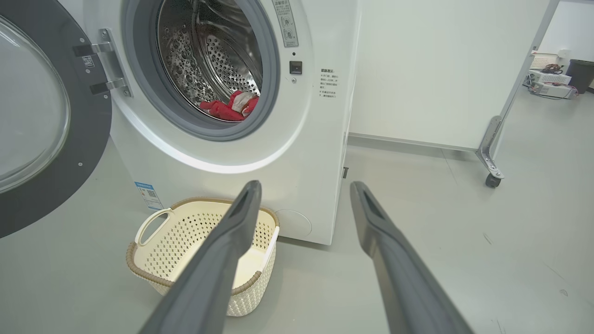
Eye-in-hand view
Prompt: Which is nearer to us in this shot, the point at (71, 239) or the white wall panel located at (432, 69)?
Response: the point at (71, 239)

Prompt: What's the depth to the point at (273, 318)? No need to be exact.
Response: approximately 45 centimeters

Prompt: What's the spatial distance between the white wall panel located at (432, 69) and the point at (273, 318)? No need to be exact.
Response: approximately 91 centimeters

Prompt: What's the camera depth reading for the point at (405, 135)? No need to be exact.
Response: approximately 96 centimeters

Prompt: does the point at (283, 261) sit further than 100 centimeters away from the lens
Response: no

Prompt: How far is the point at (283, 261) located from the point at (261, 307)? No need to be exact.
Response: approximately 12 centimeters

